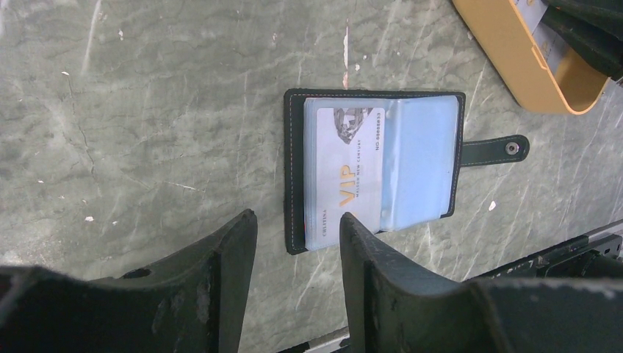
Q: How far back from the lens is point column 484, row 84 (millimeters)?
A: Seen from the camera, point column 484, row 84 lies at a depth of 267 mm.
Q: Does point column 503, row 92 lie beyond 200 mm of the camera?
A: Yes
Q: does point column 366, row 84 sit closer to the lens than point column 468, row 132 does
A: Yes
